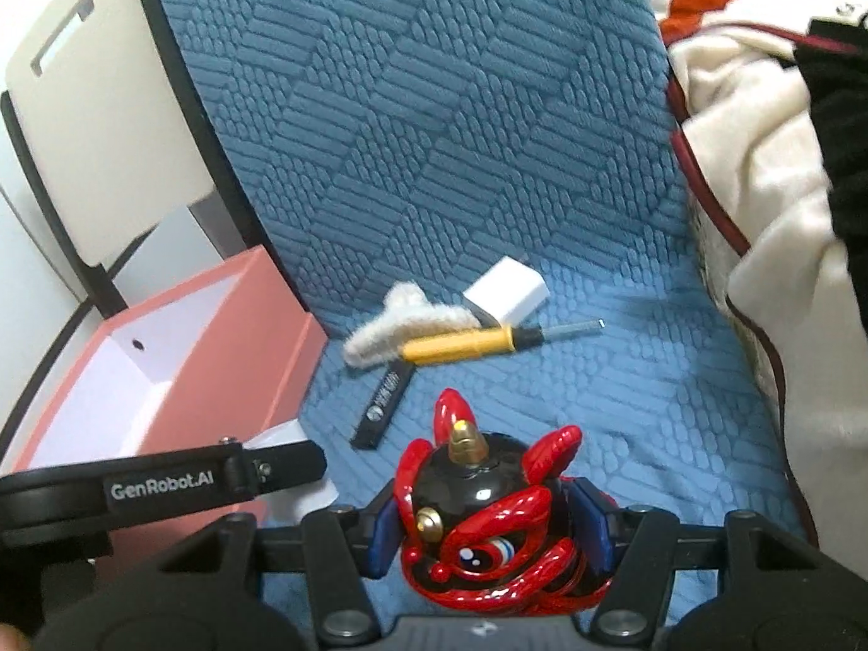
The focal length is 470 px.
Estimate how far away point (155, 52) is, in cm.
27.2
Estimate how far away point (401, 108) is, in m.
0.304
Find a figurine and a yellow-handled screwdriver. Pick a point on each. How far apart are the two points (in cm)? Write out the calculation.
Figurine: at (484, 514), depth ≈ 11.8 cm
Yellow-handled screwdriver: at (459, 346), depth ≈ 36.3 cm
Offset in the image plane ≈ 6.0 cm
Depth offset = 36.3 - 11.8 = 24.5 cm
Total distance = √(offset in the image plane² + depth offset²) = √(6.0² + 24.5²) = 25.2 cm
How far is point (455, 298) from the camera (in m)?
0.414
